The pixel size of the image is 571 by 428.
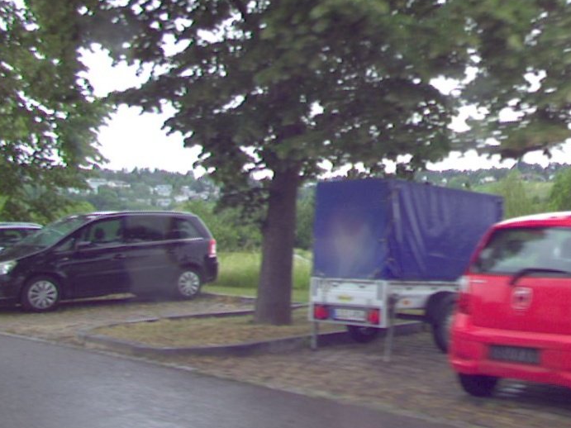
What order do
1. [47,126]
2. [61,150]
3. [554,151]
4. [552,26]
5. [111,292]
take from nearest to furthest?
[554,151] < [552,26] < [111,292] < [61,150] < [47,126]

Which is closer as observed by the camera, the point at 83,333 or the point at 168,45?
the point at 168,45

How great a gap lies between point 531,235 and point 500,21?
8.02 ft

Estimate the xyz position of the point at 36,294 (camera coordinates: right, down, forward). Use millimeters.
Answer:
(-3859, 1238, 14074)

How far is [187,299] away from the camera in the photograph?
15.8 metres

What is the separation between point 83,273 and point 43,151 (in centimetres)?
1051

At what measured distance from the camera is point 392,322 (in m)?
8.56

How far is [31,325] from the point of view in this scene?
12.8 meters

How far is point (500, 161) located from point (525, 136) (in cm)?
36

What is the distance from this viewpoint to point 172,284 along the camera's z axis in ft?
51.4

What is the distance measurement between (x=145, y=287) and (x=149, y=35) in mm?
6663

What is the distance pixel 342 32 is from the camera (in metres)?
7.13

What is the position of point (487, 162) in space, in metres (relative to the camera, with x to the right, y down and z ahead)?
(1.90, -0.47, 7.52)

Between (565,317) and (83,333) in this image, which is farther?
(83,333)

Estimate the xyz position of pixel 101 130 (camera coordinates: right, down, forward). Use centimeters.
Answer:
(-445, -203, 2158)

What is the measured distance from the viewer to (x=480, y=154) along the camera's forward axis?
743 cm

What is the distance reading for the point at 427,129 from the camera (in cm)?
808

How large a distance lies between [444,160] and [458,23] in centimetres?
127

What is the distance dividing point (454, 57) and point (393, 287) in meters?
2.41

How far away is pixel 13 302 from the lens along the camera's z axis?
13.9m

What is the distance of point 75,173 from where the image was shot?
75.5 ft

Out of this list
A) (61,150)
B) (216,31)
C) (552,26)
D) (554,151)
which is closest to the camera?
(554,151)

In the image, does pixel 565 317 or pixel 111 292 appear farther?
pixel 111 292
